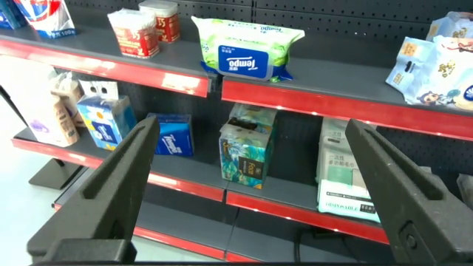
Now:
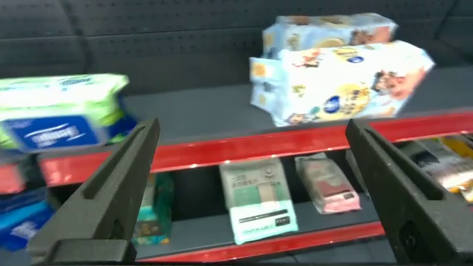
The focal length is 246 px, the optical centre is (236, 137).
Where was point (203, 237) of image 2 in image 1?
[290, 195]
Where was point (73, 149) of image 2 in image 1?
[246, 78]
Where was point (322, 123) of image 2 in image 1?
[453, 110]
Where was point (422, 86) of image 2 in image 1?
out of view
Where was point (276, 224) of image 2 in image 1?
[361, 209]
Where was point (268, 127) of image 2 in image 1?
[398, 102]
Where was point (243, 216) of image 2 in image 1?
[331, 190]
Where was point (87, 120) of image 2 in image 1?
[268, 57]
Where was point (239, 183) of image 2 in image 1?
[335, 162]
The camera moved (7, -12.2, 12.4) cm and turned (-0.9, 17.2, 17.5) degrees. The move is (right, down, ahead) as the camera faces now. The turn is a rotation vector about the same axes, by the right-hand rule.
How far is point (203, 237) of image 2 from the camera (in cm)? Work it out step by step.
In image 1: (290, 195)
Lens distortion: small
With the camera's turn undone = (290, 195) rotated by (0.9, -17.2, -17.5) degrees = (230, 182)
Disparity in y = 182 − 237 = -55 px
Pixels from centre = 182 − 137 = 45 px
Depth = (focal length × move down − pixels from centre × move ahead) ÷ disparity = (246 × (-12.2) − 45 × 12.4) ÷ (-55) = (-3001.2 − 558) ÷ (-55) = -3559.2 ÷ (-55) = 64.7 cm
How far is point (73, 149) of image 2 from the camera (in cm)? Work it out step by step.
In image 1: (246, 78)
Lens distortion: small
With the camera's turn undone = (246, 78) rotated by (0.9, -17.2, -17.5) degrees = (152, 83)
Disparity in x = 152 − 73 = 79 px
Pixels from centre = 152 − 236 = -84 px
Depth = (focal length × move right − pixels from centre × move ahead) ÷ disparity = (246 × 7 − (-84) × 12.4) ÷ 79 = (1722 − (-1041.6)) ÷ 79 = 2763.6 ÷ 79 = 35.0 cm
